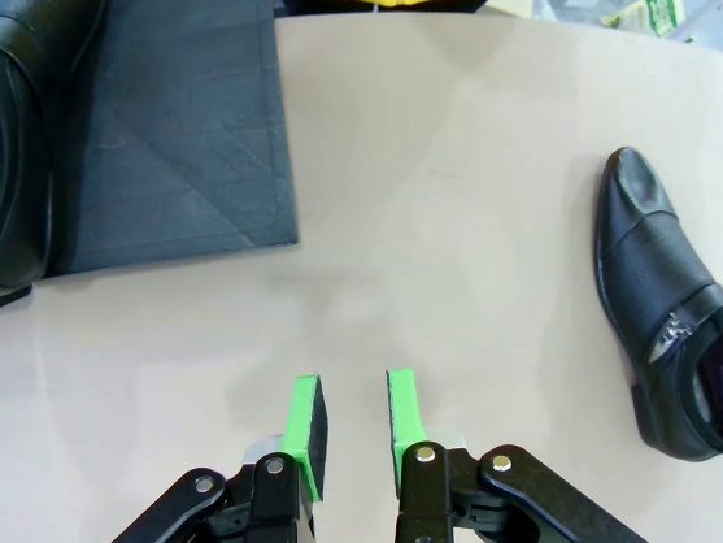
The nearer to the camera, of the shoe @ <667, 304> and the black stand @ <182, 108>, is the black stand.
From where the picture was taken, pixel <563, 359> is about 355 mm away.
Seen from the camera, pixel <667, 396> lies at a depth of 302 mm.
From the look of it, pixel <192, 383> is 320 mm from the camera.
The camera is separated from pixel <717, 390> by 301 mm.
From the lens, pixel <244, 55> is about 262 mm away.
Seen from the camera, pixel <499, 378> lies at a depth of 347 mm.
